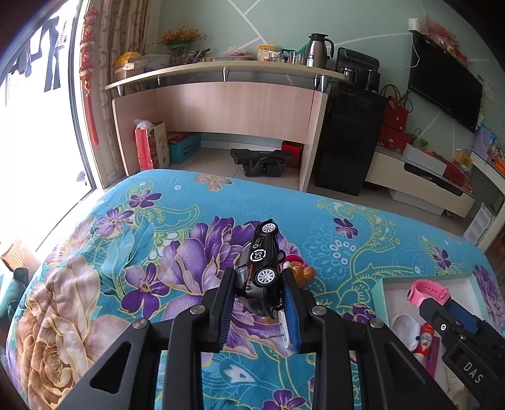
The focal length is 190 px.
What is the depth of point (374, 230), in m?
0.302
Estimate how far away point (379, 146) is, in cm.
109.0
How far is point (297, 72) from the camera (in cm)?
76.2
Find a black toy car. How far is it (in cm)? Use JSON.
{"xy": [258, 271], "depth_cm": 10.8}
